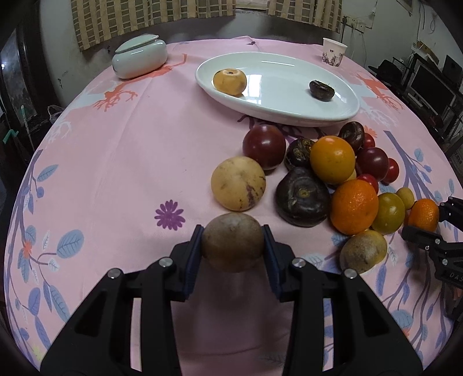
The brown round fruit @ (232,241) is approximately 3.7 cm in width.
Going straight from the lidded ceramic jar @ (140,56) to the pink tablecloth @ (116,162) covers 27.8 cm.
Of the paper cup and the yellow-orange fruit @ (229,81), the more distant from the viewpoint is the paper cup.
